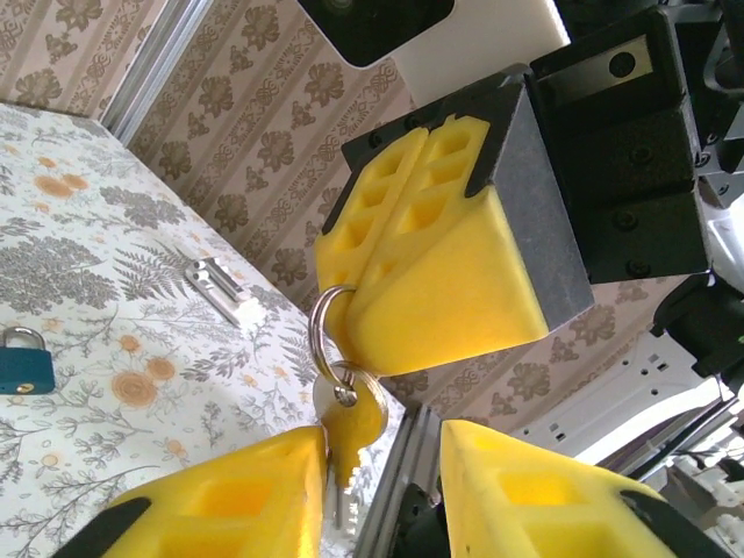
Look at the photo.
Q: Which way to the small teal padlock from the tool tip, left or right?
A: Left, I think.
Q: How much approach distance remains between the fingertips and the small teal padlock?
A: Still 20.2 centimetres.
